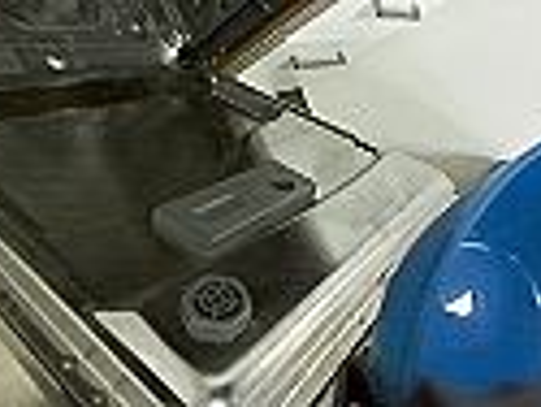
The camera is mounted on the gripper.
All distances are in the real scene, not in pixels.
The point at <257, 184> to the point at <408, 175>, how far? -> My estimate is 236 mm.
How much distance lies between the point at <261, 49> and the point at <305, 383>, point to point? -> Looks like 665 mm.
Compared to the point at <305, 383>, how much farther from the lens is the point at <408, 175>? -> Around 258 mm, I think.
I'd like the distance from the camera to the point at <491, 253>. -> The camera is 166 mm from the point at <491, 253>.
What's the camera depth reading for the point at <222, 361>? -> Approximately 272 mm.
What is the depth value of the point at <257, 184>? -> Around 477 mm.
